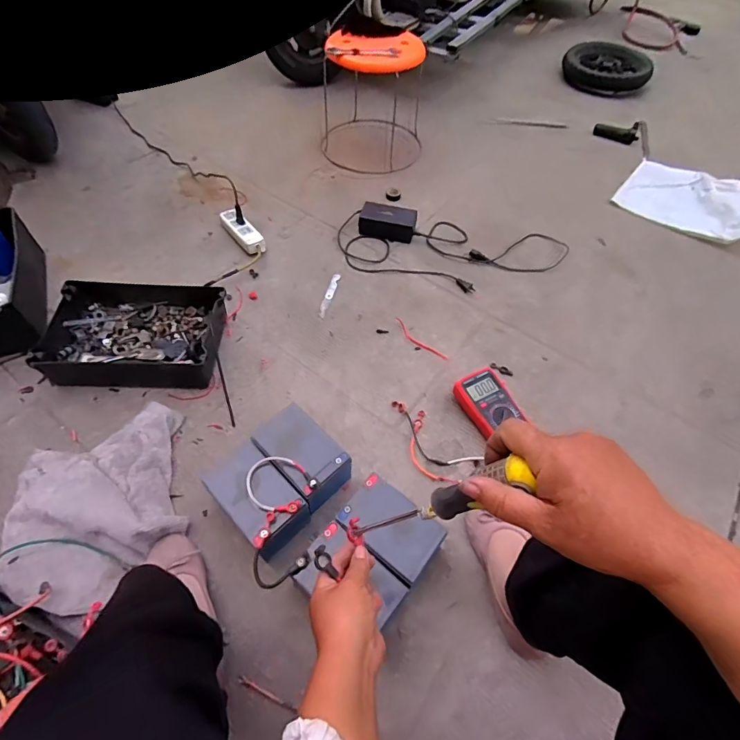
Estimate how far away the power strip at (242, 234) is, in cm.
113.1
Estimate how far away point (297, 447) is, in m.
0.703
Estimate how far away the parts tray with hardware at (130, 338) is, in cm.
91.8
